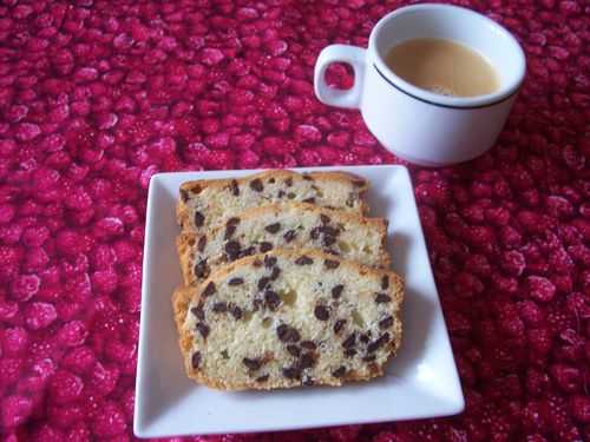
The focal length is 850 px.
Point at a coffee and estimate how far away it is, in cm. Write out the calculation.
Location: (443, 67)
Edges: (387, 53), (498, 81)
Size in pixels = sqrt((498 - 387)^2 + (81 - 53)^2) = 114 px
Physical size ≈ 6.5 cm
Depth = focal length * physical size / size in pixels = 850 * 6.5 / 114 = 48.5 cm
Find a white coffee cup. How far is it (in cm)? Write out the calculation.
Location: (420, 107)
Edges: (314, 81), (517, 88)
Size in pixels = sqrt((517 - 314)^2 + (88 - 81)^2) = 203 px
Physical size ≈ 11.0 cm
Depth = focal length * physical size / size in pixels = 850 * 11.0 / 203 = 46.1 cm
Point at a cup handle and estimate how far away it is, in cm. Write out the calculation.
Location: (340, 57)
Edges: (336, 105), (343, 45)
Size in pixels = sqrt((343 - 336)^2 + (105 - 45)^2) = 60 px
Physical size ≈ 3.4 cm
Depth = focal length * physical size / size in pixels = 850 * 3.4 / 60 = 48.2 cm
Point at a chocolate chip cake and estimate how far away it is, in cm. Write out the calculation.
Location: (289, 322)
Edges: (181, 331), (398, 312)
Size in pixels = sqrt((398 - 181)^2 + (331 - 312)^2) = 218 px
Physical size ≈ 10.3 cm
Depth = focal length * physical size / size in pixels = 850 * 10.3 / 218 = 40.2 cm
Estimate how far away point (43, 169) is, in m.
0.48
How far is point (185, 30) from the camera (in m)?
0.56
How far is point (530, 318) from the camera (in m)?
0.43
